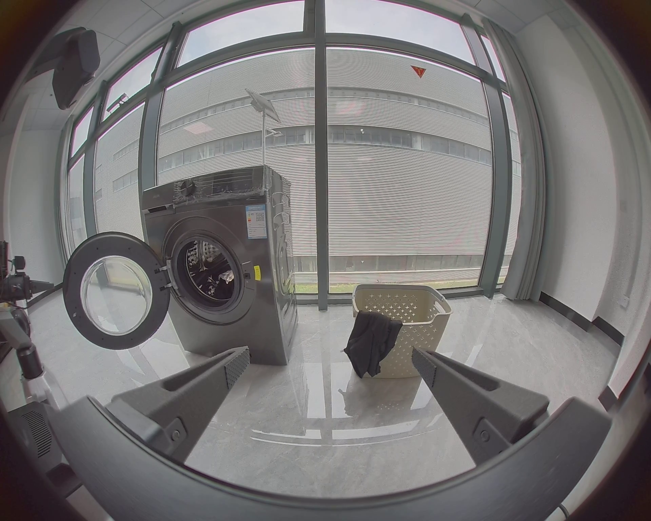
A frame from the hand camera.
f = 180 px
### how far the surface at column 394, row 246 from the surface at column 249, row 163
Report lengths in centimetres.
approx 118.9 centimetres

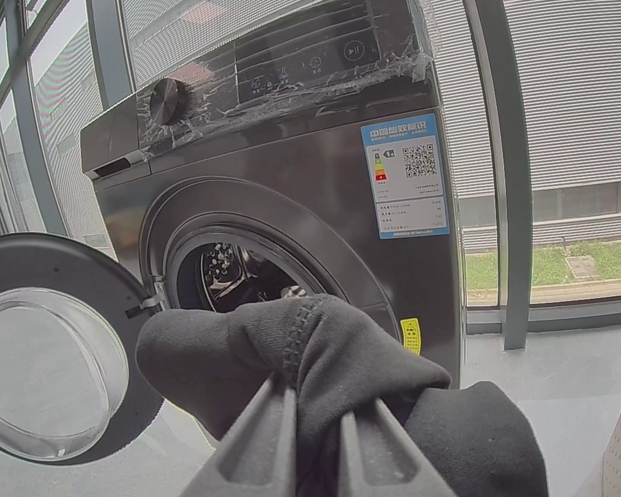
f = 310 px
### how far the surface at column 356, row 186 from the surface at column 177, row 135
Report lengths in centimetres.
approx 23.1 centimetres

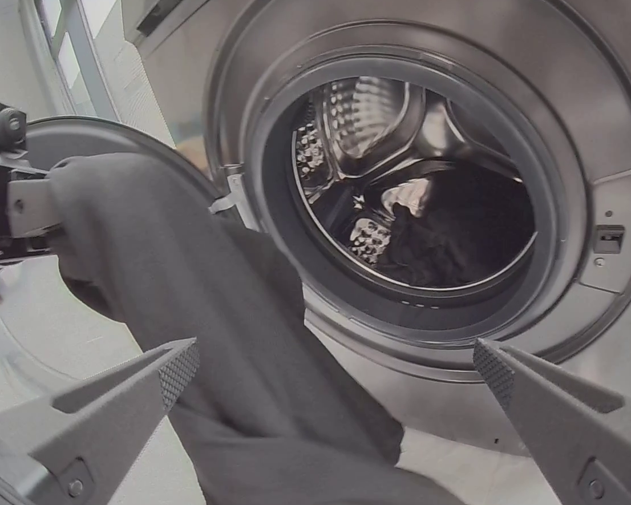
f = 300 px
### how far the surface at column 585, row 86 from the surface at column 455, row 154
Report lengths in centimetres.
approx 36.0 centimetres

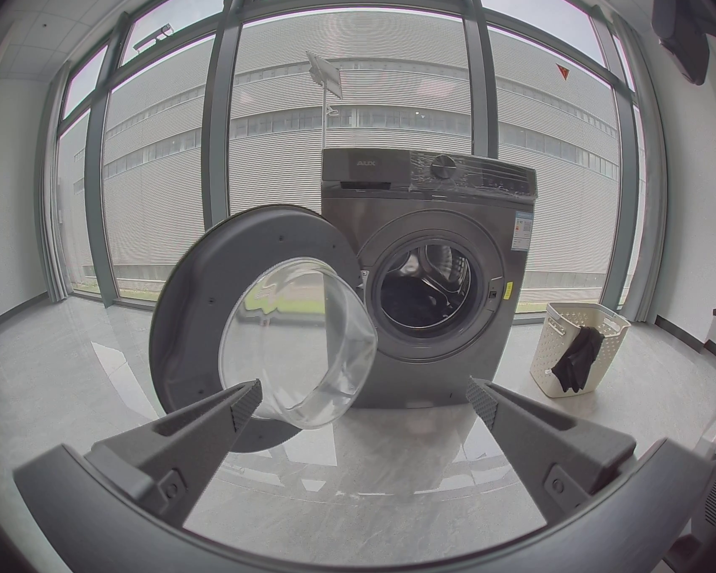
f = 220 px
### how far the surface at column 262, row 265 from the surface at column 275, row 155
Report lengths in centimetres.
approx 107.7 centimetres

